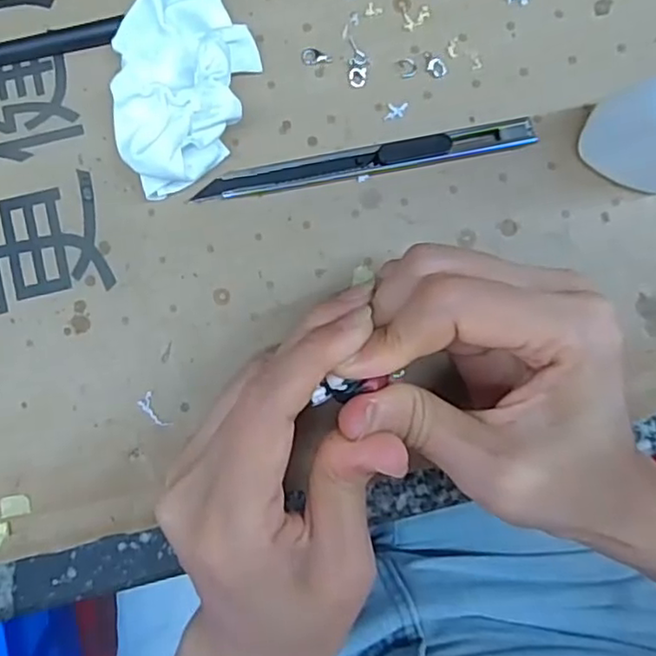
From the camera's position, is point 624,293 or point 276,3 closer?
point 276,3

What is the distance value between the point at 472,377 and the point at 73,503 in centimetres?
16.2

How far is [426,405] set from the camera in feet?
0.689

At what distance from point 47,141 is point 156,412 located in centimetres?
11.9

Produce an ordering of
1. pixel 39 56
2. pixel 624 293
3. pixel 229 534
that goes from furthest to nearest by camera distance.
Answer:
pixel 624 293
pixel 39 56
pixel 229 534

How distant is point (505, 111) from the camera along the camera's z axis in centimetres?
25.9

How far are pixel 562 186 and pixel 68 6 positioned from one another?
215 millimetres

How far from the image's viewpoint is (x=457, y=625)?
403 mm

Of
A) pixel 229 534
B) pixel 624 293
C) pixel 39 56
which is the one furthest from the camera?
pixel 624 293

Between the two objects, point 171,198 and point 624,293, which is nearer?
point 171,198

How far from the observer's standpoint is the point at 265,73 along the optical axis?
9.65 inches

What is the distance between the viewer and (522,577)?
41.0 centimetres

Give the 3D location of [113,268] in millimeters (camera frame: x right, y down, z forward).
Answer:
(-86, -24, 241)

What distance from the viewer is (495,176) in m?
0.260

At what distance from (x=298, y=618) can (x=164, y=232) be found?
14.1 cm

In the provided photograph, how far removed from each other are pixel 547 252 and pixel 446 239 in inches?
1.57

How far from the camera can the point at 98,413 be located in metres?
0.242

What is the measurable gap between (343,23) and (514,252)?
11.5cm

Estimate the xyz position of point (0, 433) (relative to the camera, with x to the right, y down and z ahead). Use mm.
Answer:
(-130, 42, 239)

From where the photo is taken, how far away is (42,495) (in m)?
0.244

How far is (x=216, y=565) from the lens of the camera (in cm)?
18.8

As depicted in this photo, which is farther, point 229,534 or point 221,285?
point 221,285

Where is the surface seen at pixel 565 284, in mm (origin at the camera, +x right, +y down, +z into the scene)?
(72, -15, 212)
